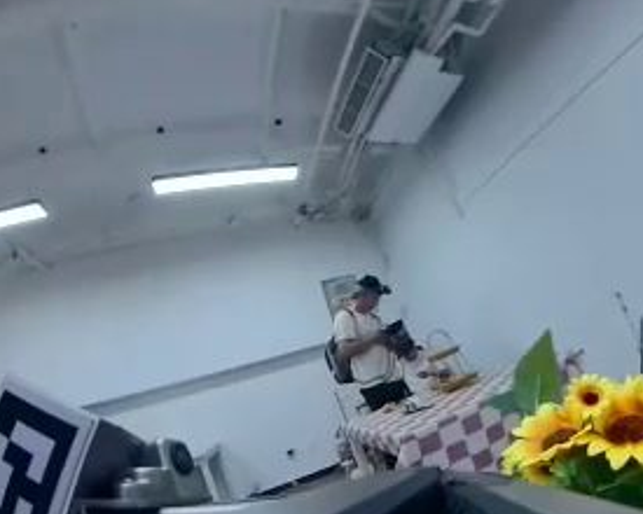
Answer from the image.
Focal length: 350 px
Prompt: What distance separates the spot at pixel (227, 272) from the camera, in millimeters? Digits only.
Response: 4147

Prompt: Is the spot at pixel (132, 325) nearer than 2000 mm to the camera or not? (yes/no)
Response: No

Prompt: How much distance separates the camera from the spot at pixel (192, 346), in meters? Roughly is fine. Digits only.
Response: 3.79

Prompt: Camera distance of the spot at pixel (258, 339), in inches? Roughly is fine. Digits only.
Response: 155

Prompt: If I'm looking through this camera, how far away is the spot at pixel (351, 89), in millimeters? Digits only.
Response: 2516

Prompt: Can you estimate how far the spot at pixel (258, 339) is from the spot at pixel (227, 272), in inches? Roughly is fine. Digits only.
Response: 33

